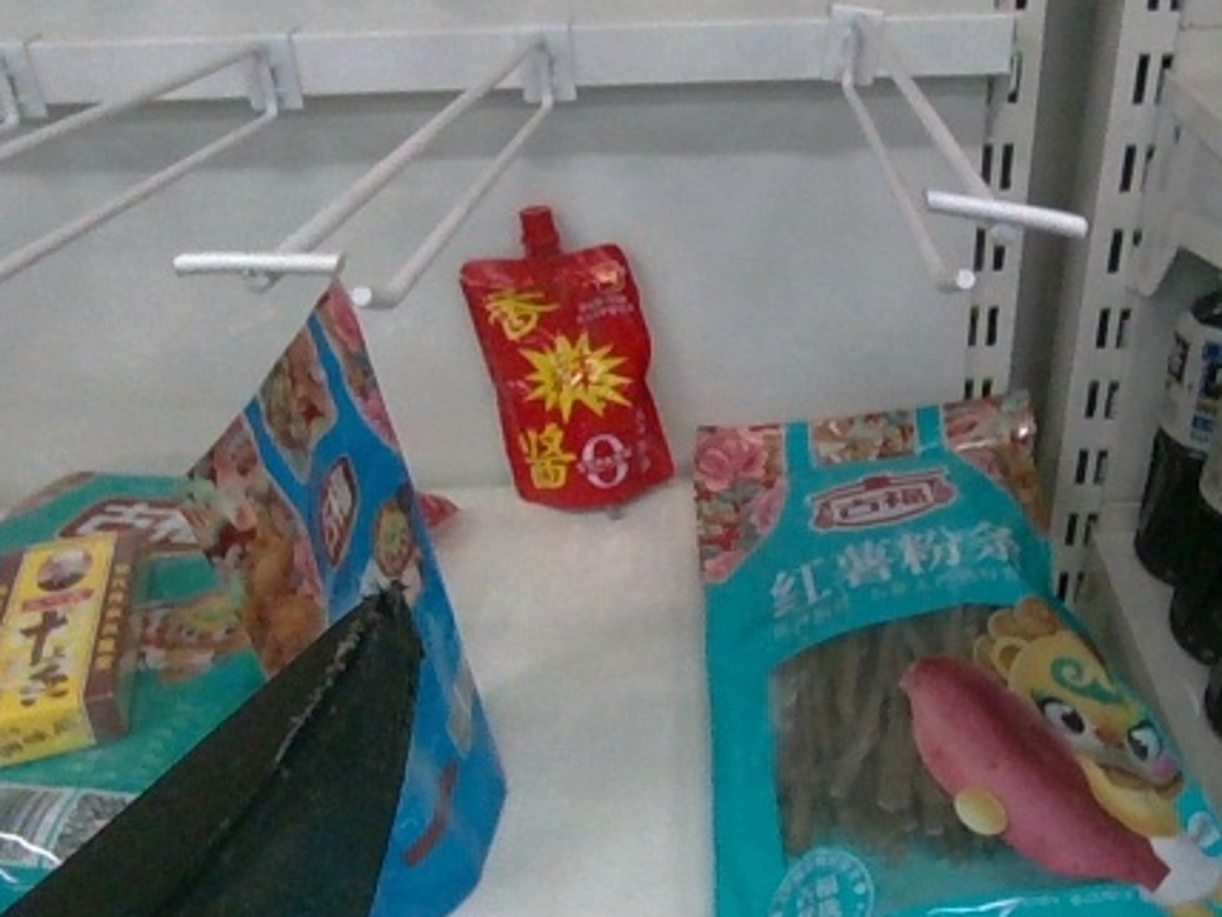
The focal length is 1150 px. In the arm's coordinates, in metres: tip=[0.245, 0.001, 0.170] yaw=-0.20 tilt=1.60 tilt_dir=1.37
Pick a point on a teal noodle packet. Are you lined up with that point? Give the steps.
Teal noodle packet: pixel (972, 752)
Where the gripper would land if lowered straight down: below the image
Offset right in the image ≈ 0.062 m
Offset up in the image ≈ 0.242 m
Image right, in the arm's axes = (cos(yaw), sin(yaw)) = (cos(-0.20), sin(-0.20)) = (0.980, -0.199)
Image up, in the arm's axes = (-sin(yaw), cos(yaw)) = (0.199, 0.980)
Move = offset right × image right + offset up × image up = 0.062 × (0.980, -0.199) + 0.242 × (0.199, 0.980) = (0.109, 0.225) m
Goal = tip + move = (0.245, 0.001) + (0.109, 0.225) = (0.354, 0.226) m
Distance to move = √(0.109² + 0.225²) = 0.250 m
Lined up (within 0.02 m)? 0.250 ≥ 0.02, so no
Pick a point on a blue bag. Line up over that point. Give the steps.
Blue bag: pixel (443, 732)
Where the gripper would land if lowered straight down: below the image
Offset right in the image ≈ -0.142 m
Offset up in the image ≈ 0.245 m
Image right, in the arm's axes = (cos(yaw), sin(yaw)) = (cos(-0.20), sin(-0.20)) = (0.980, -0.199)
Image up, in the arm's axes = (-sin(yaw), cos(yaw)) = (0.199, 0.980)
Move = offset right × image right + offset up × image up = -0.142 × (0.980, -0.199) + 0.245 × (0.199, 0.980) = (-0.090, 0.268) m
Goal = tip + move = (0.245, 0.001) + (-0.090, 0.268) = (0.155, 0.269) m
Distance to move = √((-0.090)² + 0.268²) = 0.283 m
Already lined up (within 0.02 m)? 0.283 ≥ 0.02, so no
